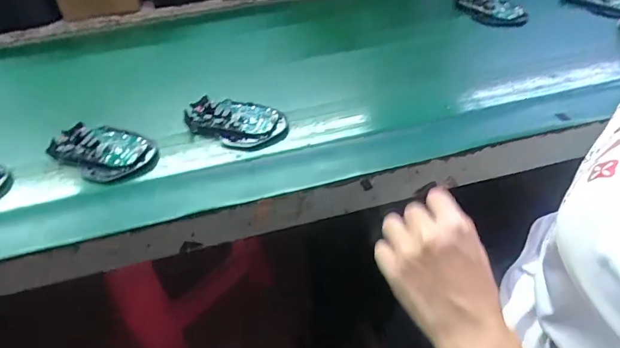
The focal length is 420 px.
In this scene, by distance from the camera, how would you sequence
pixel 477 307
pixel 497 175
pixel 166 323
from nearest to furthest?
1. pixel 477 307
2. pixel 497 175
3. pixel 166 323

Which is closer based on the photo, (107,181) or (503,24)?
(107,181)

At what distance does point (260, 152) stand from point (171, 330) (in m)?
0.77

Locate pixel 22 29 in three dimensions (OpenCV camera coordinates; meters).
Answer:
(-0.566, -0.286, 0.824)

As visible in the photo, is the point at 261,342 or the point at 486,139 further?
the point at 261,342

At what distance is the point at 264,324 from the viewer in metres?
1.08

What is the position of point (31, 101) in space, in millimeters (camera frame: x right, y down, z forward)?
(-563, -146, 846)

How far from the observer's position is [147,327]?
0.99 metres

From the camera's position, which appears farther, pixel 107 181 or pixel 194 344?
pixel 194 344

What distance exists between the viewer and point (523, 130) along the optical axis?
0.45m

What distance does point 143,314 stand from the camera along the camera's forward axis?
983mm

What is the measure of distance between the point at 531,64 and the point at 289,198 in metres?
0.48

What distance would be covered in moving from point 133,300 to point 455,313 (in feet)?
2.84

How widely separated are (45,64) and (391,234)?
74.1 centimetres

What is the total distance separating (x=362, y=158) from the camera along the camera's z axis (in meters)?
0.41

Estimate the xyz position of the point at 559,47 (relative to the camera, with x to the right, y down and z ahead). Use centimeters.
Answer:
(38.7, -19.6, 64.9)

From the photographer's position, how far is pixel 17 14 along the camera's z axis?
802 mm

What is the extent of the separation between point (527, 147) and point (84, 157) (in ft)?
1.56

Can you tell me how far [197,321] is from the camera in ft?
3.43

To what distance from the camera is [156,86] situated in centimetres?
87.0

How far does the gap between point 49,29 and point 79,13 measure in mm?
228

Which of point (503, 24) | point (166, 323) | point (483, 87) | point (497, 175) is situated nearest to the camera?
point (497, 175)

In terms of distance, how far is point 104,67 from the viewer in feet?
2.55
